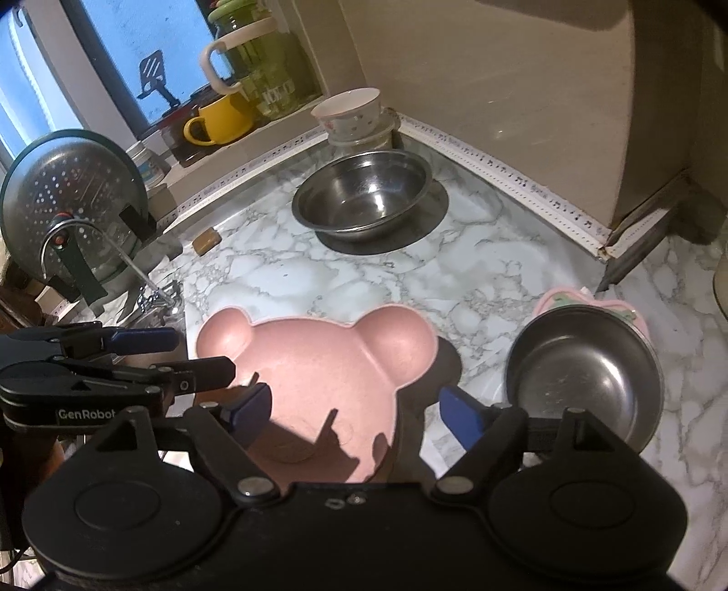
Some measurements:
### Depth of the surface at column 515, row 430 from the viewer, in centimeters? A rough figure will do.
8 cm

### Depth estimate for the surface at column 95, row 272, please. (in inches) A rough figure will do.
20 in

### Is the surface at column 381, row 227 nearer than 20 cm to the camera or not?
no

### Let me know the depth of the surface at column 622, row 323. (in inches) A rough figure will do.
8 in

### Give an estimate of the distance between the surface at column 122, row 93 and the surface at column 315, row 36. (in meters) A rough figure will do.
0.37 m

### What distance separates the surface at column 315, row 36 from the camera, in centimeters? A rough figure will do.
43 cm

